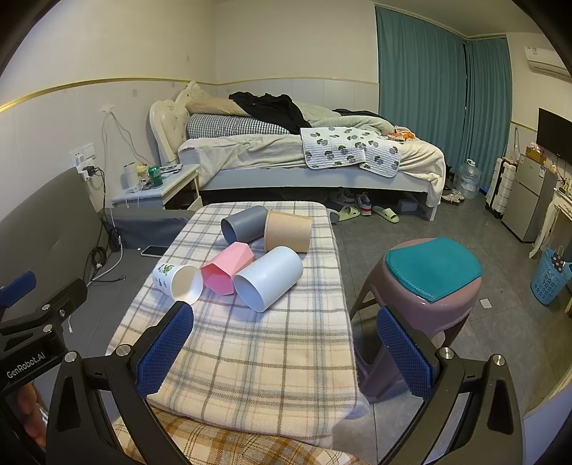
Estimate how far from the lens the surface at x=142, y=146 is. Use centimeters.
116.4 centimeters

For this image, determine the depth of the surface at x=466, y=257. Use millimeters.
474 millimeters

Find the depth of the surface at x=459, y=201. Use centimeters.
180.6 centimeters

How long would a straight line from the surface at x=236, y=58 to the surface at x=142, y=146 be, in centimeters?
192.1 centimeters

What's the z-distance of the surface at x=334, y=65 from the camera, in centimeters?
206.5 centimeters

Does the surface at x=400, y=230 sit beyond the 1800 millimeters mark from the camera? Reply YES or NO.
NO

